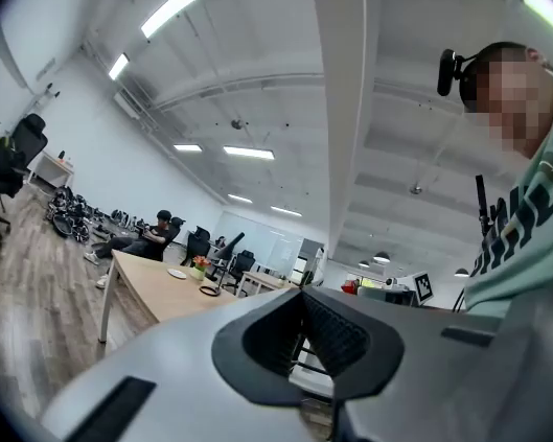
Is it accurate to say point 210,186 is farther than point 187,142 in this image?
Yes

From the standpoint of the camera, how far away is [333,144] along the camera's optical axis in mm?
1098

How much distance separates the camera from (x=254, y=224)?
6.616 meters

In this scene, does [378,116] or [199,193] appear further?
[199,193]

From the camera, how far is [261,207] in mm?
6829

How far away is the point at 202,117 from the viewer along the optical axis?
3.560 meters

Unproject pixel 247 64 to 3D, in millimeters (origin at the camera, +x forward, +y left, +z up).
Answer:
(1688, 513, 2265)

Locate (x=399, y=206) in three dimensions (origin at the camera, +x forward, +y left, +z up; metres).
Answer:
(3.610, -3.431, 0.360)

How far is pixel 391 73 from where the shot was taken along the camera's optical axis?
3.403 feet

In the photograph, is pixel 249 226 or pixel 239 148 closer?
pixel 239 148

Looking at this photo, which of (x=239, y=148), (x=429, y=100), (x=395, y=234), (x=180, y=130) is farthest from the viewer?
(x=395, y=234)

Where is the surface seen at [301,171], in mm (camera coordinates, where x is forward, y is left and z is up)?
(4322, -703, 1408)

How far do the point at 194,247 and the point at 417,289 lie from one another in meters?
2.651

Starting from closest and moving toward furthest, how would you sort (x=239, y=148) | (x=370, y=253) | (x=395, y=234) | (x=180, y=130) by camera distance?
(x=239, y=148)
(x=180, y=130)
(x=395, y=234)
(x=370, y=253)

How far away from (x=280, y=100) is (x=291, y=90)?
0.324 m

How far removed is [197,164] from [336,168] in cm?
562.9

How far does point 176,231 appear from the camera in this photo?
2284 millimetres

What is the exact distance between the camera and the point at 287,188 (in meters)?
5.763

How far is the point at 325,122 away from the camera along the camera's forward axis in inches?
94.51

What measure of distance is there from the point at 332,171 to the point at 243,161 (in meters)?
4.342

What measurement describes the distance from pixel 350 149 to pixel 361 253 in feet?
20.622

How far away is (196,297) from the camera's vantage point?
0.944m

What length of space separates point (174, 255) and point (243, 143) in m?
3.847
